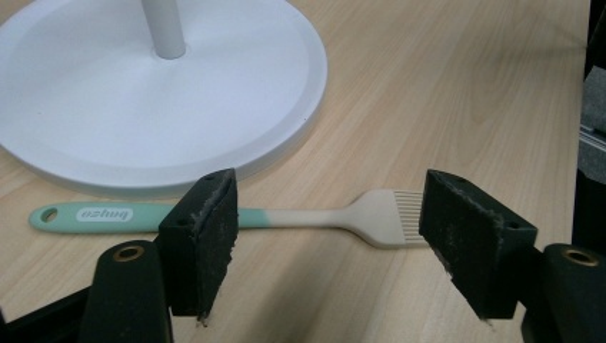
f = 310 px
**Question:** Camera-to-point (438,282) range?
a) 28 cm b) 15 cm
**Answer:** b) 15 cm

**Question:** Camera-to-point (442,179) range?
a) 9 cm b) 2 cm c) 5 cm
**Answer:** a) 9 cm

**Question:** Camera-to-point (75,82) range?
a) 30 cm b) 18 cm
**Answer:** b) 18 cm

